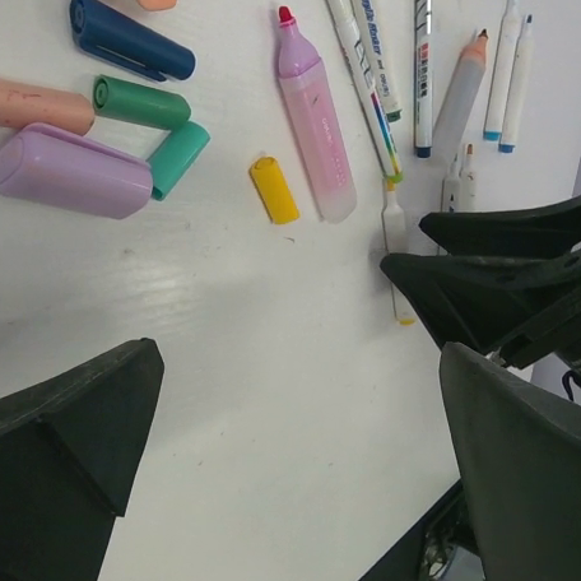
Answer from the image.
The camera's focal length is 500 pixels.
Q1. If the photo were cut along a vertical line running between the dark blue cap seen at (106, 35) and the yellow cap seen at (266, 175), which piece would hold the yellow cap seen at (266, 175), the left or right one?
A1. right

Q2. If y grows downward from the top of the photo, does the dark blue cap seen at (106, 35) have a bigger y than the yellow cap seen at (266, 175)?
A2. no

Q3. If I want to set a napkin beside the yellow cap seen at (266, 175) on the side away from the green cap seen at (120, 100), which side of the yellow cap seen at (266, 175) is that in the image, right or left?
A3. right

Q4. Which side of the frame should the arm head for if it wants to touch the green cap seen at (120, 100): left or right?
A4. left

